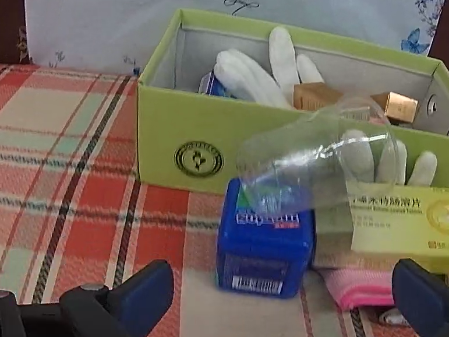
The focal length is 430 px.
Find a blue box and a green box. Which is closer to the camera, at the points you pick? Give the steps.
Blue box: pixel (264, 255), depth: about 23.8 cm
Green box: pixel (189, 134), depth: about 29.3 cm
Depths: 23.8 < 29.3
Closer: blue box
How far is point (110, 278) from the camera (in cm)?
25.0
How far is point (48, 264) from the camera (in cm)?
24.4
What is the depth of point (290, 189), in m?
0.26
